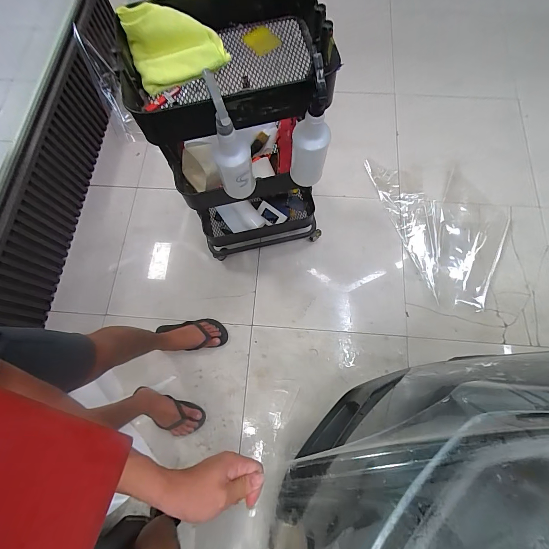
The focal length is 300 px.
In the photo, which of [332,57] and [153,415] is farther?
[153,415]

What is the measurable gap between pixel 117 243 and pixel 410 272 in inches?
50.85

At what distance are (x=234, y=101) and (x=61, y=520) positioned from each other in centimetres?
61.9

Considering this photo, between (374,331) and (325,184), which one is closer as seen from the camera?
(374,331)

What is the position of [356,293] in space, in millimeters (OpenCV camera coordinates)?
(337, 78, 1236)

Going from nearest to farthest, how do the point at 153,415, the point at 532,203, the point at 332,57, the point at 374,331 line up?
the point at 332,57, the point at 153,415, the point at 374,331, the point at 532,203

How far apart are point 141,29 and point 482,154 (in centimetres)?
149.3

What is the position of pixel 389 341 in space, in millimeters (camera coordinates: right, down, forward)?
(444, 261, 1169)

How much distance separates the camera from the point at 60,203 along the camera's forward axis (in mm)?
1266

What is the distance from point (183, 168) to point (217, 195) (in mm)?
179

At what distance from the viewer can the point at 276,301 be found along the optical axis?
1.224m

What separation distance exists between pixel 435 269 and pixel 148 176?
136.2 centimetres

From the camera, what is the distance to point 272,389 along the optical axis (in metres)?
1.116

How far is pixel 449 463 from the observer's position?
0.368 metres

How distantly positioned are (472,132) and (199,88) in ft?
4.643

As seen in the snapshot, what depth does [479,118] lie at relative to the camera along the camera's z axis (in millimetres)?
1483

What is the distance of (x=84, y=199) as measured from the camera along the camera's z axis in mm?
1386

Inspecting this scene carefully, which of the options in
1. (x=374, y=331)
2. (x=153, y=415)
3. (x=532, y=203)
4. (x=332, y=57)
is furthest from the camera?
(x=532, y=203)

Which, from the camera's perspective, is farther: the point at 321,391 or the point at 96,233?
the point at 96,233

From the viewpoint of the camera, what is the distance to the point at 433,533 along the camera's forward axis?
342mm

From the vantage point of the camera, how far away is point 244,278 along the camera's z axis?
125.7cm

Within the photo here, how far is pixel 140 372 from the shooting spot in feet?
3.690

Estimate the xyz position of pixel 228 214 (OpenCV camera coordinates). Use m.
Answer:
(-0.175, -0.229, 1.145)
